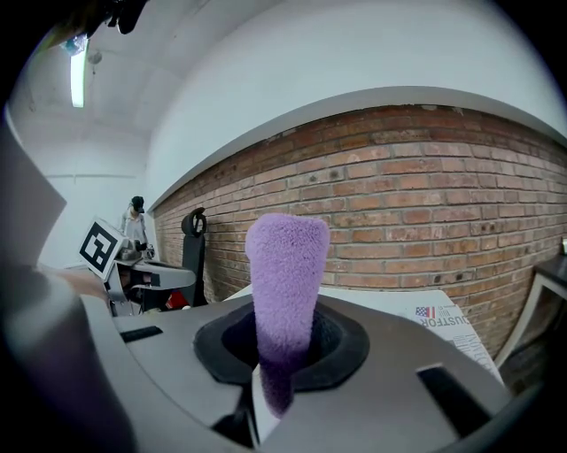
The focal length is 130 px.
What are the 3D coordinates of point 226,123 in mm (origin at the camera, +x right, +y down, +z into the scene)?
(-293, -512, 545)

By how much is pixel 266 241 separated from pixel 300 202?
0.504 metres

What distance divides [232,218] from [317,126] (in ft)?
2.135

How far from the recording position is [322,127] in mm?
474

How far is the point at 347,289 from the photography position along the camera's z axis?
479mm

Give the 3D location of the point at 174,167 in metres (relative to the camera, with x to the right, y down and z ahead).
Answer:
(-0.935, -0.491, 0.900)

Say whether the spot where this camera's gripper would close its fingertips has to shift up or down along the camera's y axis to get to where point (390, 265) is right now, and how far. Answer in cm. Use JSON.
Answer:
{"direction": "down", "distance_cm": 9.5}

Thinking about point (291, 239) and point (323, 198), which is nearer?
point (291, 239)

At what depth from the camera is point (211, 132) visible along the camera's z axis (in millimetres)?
610

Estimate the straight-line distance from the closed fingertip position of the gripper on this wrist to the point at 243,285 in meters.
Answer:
0.780

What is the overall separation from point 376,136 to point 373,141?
0.022 metres

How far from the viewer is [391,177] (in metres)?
0.382

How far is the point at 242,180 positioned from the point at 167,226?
59.96 inches

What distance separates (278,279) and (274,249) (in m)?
0.014

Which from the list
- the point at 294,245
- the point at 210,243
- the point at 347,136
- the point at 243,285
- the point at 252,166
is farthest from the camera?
the point at 210,243

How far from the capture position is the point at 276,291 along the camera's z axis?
0.199 ft

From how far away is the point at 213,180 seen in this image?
2.753 feet

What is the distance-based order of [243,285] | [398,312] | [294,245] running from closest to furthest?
[294,245] → [398,312] → [243,285]

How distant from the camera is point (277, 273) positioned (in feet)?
0.204

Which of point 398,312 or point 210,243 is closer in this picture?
point 398,312

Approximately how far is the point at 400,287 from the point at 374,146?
53.2 centimetres

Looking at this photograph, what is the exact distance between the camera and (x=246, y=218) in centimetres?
70.8

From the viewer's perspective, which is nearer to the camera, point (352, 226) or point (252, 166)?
point (352, 226)

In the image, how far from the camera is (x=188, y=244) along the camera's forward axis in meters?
0.775

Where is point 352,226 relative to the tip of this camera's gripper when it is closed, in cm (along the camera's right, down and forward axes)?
(25.5, -4.7, 35.7)

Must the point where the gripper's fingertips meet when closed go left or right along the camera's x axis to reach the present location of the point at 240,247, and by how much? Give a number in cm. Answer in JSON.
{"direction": "left", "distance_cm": 25.0}

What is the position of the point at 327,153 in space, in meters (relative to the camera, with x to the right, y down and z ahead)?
(0.168, -0.284, 0.481)
